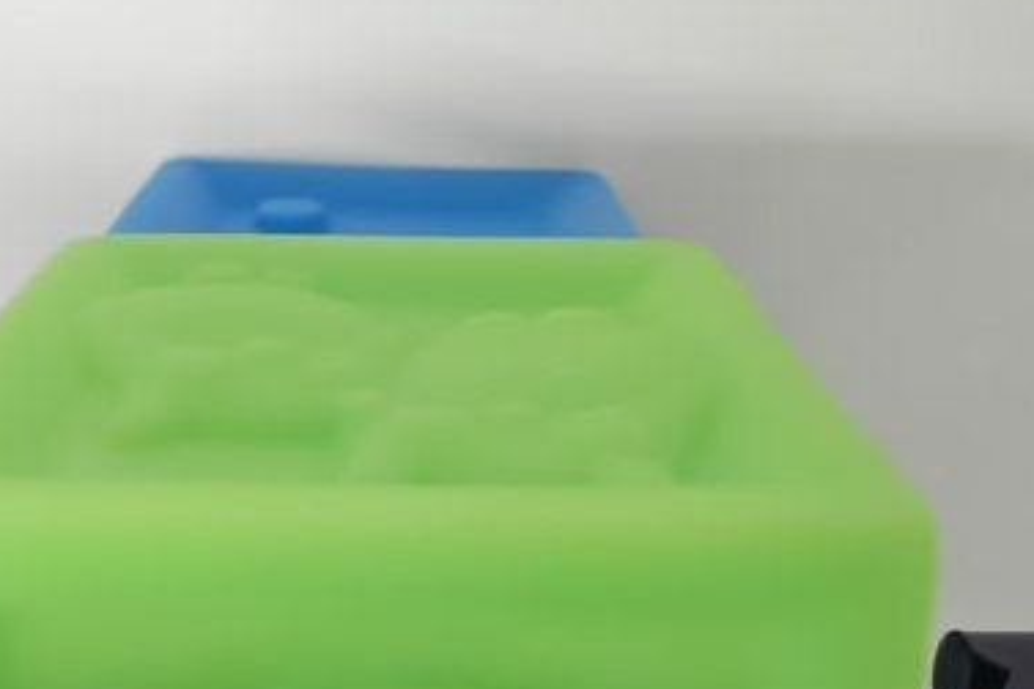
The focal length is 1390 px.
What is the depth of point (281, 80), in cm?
16.3
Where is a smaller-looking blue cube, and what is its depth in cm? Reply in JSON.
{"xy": [196, 193], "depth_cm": 15.3}
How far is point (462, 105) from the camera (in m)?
0.164
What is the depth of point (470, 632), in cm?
7.0
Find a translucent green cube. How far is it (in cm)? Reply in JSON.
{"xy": [305, 594], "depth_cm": 6.9}
